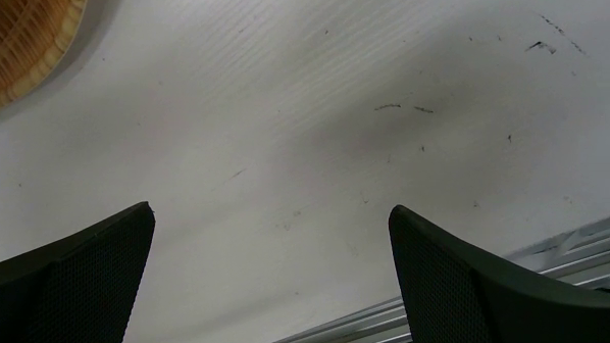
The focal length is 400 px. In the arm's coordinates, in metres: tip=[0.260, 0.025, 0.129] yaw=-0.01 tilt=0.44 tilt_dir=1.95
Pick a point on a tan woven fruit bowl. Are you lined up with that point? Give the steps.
Tan woven fruit bowl: pixel (29, 4)
Going straight down, the gripper lands at: (311, 108)
Gap right in the picture: about -0.173 m
Gap up in the picture: about 0.060 m
Picture right, in the arm's axes = (cos(yaw), sin(yaw)) = (cos(-0.01), sin(-0.01)) = (1.000, -0.010)
Picture up, in the arm's axes = (-sin(yaw), cos(yaw)) = (0.010, 1.000)
Move = gap right * picture right + gap up * picture up = -0.173 * (1.000, -0.010) + 0.060 * (0.010, 1.000) = (-0.172, 0.062) m
Target = tip + move = (0.260, 0.025) + (-0.172, 0.062) = (0.088, 0.087) m
Distance to move = sqrt((-0.172)^2 + 0.062^2) = 0.183 m
Lined up (within 0.02 m)? 0.183 >= 0.02, so no
